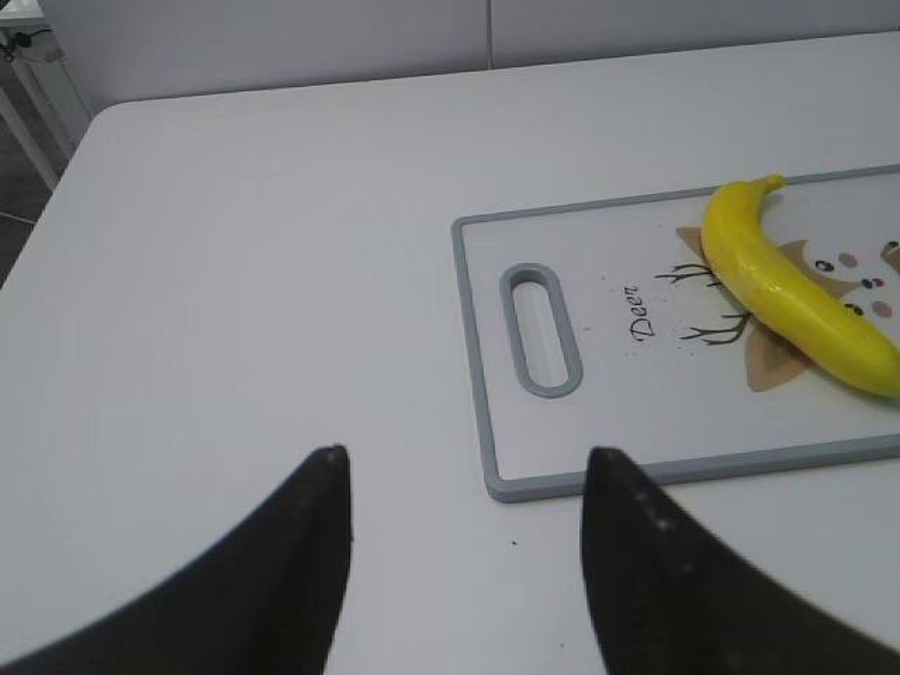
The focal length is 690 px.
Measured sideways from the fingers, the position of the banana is 178 millimeters right.
